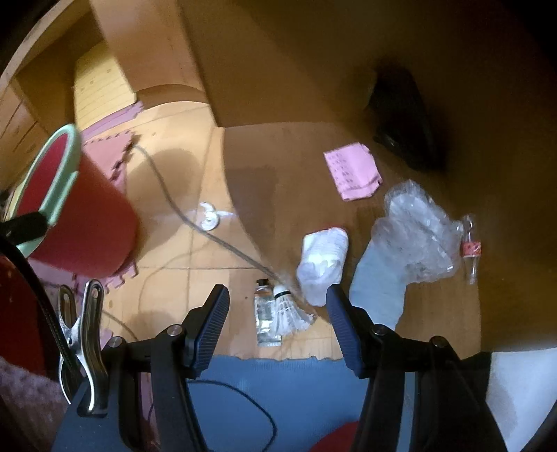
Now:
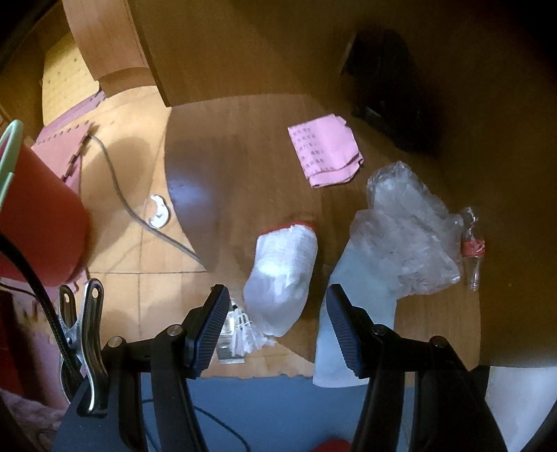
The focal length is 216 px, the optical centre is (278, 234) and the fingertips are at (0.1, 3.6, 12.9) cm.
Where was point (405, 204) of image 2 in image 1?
[413, 213]
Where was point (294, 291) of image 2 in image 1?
[332, 275]
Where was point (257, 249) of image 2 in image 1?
[304, 245]
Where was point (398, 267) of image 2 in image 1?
[405, 259]
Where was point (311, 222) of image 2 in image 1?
[343, 225]
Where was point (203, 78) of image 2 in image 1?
[253, 106]
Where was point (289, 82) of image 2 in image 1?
[323, 113]
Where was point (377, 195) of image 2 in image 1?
[392, 206]
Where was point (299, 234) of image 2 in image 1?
[335, 233]
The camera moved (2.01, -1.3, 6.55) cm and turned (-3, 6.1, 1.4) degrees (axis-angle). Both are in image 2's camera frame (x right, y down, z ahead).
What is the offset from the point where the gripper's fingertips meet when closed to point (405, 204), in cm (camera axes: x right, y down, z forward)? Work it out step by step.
In image 1: (413, 213)
Lens distortion: too large to triangulate
Estimated depth ≈ 17.6 cm
Right of the camera ≈ 11.9 cm
Down from the camera ≈ -2.8 cm
Offset = (right, down, depth) − fingertips = (11.9, -2.8, 17.6) − (0.1, 3.6, 12.9) = (11.8, -6.4, 4.7) cm
Between the fingers? no
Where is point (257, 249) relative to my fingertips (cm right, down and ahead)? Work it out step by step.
In image 1: (304, 245)
Lens distortion: small
Corrected for the turn = (304, 245) rotated by (3, -6.1, -1.4) degrees = (281, 233)
Shift in x = 281 − 257 = 24 px
Pixels from centre = 281 − 278 = 3 px
Depth = (focal length × move right − pixels from centre × move ahead) / shift = (216 × 2.01 − 3 × 6.55) / 24 = (434.16 − 19.65) / 24 = 414.51 / 24 = 17.3 cm
Right of the camera = (x − centre x) × depth / focal length = (257 − 278) × 17.3 / 216 = -1.7 cm
Down from the camera = (y − centre y) × depth / focal length = (249 − 234) × 17.3 / 216 = 1.2 cm
Offset = (right, down, depth) − fingertips = (-1.7, 1.2, 17.3) − (0.1, 3.6, 12.9) = (-1.8, -2.4, 4.4) cm
Between the fingers? no
